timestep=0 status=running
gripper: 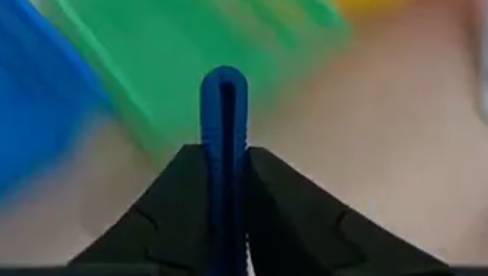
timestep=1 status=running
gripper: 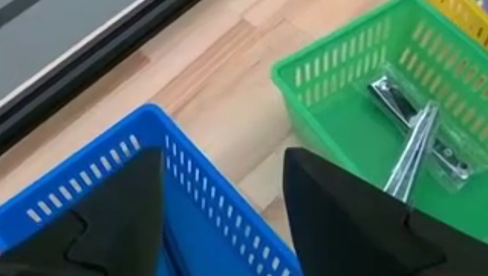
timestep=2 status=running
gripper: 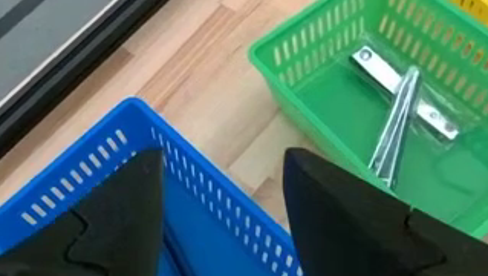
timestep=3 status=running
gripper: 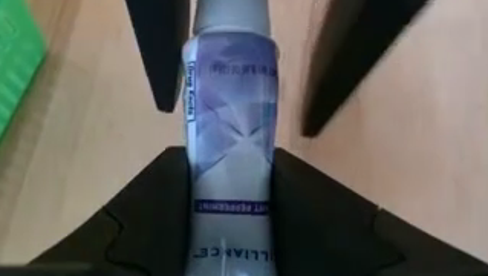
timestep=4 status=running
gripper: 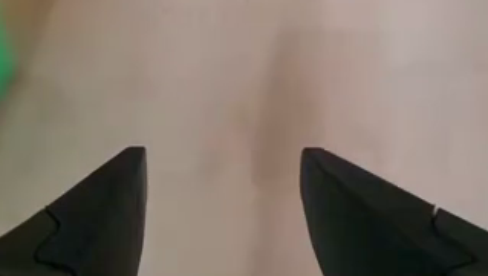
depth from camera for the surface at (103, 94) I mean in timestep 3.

21.2cm

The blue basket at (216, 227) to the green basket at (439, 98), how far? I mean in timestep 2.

16.2cm

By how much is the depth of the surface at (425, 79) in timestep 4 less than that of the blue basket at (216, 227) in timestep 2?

9.6cm

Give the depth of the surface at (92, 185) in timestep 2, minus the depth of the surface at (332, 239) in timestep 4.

20.4cm

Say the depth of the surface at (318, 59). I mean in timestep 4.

21.4cm

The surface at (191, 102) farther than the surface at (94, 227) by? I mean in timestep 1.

28.2cm

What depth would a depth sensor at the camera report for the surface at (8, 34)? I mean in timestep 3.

18.2cm

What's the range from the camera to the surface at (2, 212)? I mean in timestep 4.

19.4cm

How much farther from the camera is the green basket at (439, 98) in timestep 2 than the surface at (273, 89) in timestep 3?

23.0cm

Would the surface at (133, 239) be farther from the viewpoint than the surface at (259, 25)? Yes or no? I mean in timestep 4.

no

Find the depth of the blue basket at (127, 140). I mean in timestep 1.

28.5cm

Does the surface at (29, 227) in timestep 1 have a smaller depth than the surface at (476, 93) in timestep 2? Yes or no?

yes

